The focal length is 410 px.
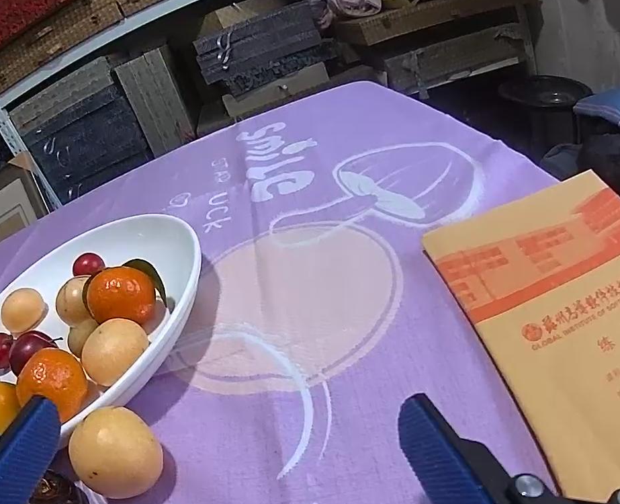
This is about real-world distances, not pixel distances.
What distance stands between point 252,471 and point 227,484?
0.046 feet

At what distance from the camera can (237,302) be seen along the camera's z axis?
0.28 m

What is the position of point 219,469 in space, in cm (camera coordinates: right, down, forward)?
(-4.0, 10.4, 17.5)

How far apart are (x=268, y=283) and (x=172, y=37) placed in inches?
52.22

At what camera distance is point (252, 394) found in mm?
209

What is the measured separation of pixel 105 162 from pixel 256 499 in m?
1.37

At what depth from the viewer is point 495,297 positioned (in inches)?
8.16

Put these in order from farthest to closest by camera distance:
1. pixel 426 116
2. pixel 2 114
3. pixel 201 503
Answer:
1. pixel 2 114
2. pixel 426 116
3. pixel 201 503

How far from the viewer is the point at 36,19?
88.1 cm

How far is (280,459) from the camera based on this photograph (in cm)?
17.3

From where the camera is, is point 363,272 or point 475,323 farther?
point 363,272

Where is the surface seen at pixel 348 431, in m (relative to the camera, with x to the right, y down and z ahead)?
(0.020, 0.081, 0.177)

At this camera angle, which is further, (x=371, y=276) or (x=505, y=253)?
(x=371, y=276)

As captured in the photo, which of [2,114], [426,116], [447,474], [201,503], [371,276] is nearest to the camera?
[447,474]

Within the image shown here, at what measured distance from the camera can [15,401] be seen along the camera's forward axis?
20.0cm

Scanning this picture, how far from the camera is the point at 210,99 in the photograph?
1.40 metres

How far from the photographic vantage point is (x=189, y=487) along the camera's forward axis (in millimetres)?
169

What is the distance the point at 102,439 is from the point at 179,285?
5.57 inches

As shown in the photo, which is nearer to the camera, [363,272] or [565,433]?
[565,433]

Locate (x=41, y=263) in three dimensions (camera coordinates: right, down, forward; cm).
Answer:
(-26.8, 0.8, 35.3)

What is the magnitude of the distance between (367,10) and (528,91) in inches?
24.18

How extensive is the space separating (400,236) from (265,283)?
0.10m

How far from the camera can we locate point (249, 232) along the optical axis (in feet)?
1.14
